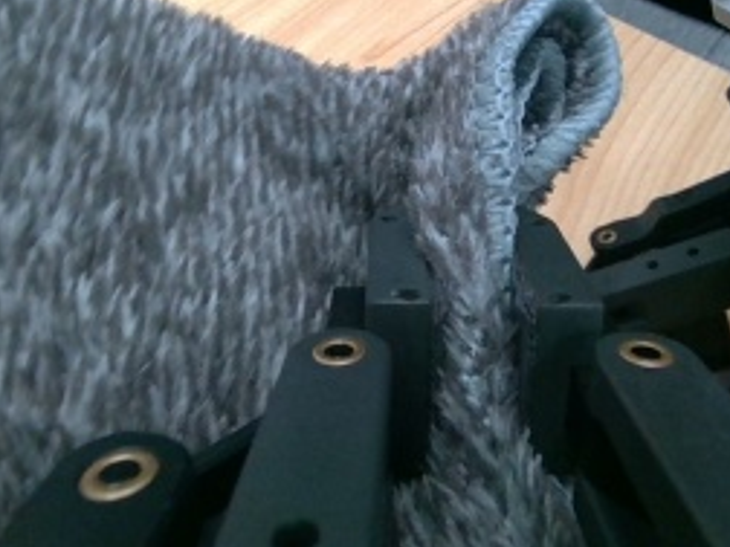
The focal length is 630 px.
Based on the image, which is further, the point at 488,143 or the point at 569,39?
the point at 569,39

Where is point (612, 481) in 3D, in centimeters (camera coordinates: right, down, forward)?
(3.0, 2.5, 7.3)

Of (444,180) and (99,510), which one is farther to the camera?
(444,180)

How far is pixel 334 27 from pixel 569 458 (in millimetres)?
278

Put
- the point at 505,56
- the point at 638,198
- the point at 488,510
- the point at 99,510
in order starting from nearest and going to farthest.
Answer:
the point at 99,510 → the point at 488,510 → the point at 505,56 → the point at 638,198

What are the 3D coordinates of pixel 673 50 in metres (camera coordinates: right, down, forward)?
(0.162, -0.118, 0.317)

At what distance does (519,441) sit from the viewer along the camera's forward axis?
0.276ft

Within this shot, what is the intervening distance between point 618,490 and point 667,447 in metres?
0.016

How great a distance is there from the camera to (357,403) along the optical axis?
6.8 centimetres

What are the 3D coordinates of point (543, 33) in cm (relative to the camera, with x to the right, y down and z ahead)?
(3.5, -4.8, 12.1)

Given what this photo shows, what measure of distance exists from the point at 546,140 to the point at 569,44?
0.94 inches

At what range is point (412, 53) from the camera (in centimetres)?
30.7

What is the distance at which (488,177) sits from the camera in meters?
0.096

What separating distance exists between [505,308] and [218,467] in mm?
44

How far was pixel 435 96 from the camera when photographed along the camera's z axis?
11.0 cm

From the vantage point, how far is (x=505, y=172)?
9.7 cm

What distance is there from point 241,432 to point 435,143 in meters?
0.055

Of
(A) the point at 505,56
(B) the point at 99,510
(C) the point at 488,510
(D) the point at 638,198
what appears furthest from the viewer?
(D) the point at 638,198

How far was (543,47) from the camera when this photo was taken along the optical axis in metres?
0.122

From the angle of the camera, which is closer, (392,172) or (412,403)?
(412,403)

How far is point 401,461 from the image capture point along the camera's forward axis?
87mm

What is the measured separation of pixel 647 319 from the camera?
0.465ft

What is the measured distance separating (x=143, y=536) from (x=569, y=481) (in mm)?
56
